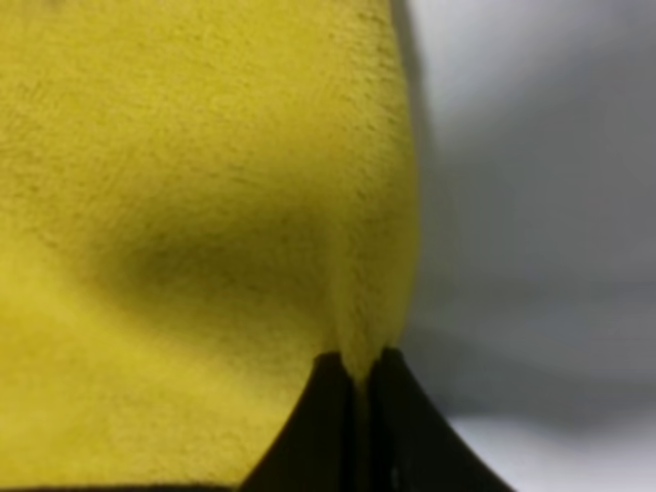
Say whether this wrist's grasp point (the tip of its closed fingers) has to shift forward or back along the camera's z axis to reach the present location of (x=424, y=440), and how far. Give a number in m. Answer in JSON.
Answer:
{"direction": "back", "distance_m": 0.034}

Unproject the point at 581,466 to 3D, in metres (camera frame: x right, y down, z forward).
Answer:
(0.053, 0.046, 0.133)

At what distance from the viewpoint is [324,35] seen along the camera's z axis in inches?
4.81

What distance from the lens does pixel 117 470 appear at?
0.464ft

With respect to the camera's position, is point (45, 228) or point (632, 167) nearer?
point (632, 167)

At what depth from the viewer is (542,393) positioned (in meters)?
0.131

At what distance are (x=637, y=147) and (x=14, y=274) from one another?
0.132 meters

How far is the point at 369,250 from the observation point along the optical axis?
125mm

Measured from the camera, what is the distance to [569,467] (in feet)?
0.439

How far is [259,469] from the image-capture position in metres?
0.084

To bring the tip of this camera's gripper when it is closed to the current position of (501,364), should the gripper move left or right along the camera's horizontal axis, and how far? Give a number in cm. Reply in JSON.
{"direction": "right", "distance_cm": 3.2}

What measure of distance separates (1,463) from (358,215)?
104 mm

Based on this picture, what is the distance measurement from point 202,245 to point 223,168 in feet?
0.055

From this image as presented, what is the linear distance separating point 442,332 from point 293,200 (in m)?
0.042

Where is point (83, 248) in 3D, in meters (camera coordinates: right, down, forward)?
(-0.055, 0.000, 0.137)

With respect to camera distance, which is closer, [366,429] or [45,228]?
[366,429]

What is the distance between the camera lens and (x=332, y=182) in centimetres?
12.5

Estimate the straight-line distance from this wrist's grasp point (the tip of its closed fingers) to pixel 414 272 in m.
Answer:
0.030

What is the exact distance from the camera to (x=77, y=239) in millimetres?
137

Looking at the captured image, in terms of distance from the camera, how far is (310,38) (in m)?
0.123

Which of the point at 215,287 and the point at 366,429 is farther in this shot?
the point at 215,287

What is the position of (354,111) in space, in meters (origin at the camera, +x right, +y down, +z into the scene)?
(0.004, -0.028, 0.123)

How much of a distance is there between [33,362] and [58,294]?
0.057ft

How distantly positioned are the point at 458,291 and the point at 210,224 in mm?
54

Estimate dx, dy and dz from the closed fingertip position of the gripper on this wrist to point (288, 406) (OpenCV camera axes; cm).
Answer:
(-1.3, 0.2, 0.4)
